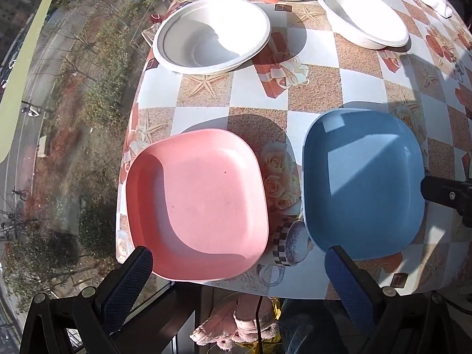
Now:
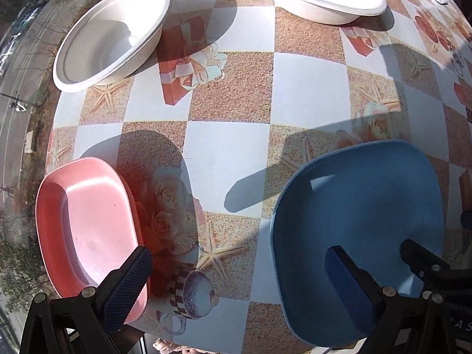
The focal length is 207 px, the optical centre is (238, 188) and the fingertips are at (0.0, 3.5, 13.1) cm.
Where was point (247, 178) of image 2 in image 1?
[334, 151]
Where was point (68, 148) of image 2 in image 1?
[164, 126]
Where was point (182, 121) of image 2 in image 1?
[284, 110]
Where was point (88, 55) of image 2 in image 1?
[185, 47]
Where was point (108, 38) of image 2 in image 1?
[195, 37]
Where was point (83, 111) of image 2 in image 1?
[181, 95]
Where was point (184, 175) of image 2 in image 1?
[289, 148]
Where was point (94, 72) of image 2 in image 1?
[189, 62]
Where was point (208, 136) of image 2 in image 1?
[305, 122]
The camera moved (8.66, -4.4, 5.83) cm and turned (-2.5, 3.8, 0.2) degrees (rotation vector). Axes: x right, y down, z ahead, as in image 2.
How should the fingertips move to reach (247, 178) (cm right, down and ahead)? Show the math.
Same point in image 1: (334, 151)
Lens distortion: too large to triangulate
Estimated depth ≈ 16.2 cm
Right of the camera = (x − centre x) × depth / focal length = (247 − 238) × 16.2 / 207 = 0.7 cm
Down from the camera = (y − centre y) × depth / focal length = (178 − 188) × 16.2 / 207 = -0.8 cm
Offset = (right, down, depth) − fingertips = (0.7, -0.8, 16.2) − (0.0, 3.5, 13.1) = (0.7, -4.3, 3.1) cm
Would closing now pinch that exact spot? no
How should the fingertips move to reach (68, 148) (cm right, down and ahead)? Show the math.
Same point in image 1: (164, 126)
Lens distortion: too large to triangulate
Estimated depth ≈ 18.0 cm
Right of the camera ≈ -20.2 cm
Down from the camera ≈ -4.7 cm
Offset = (right, down, depth) − fingertips = (-20.2, -4.7, 18.0) − (0.0, 3.5, 13.1) = (-20.2, -8.2, 4.9) cm
Would closing now pinch that exact spot? no
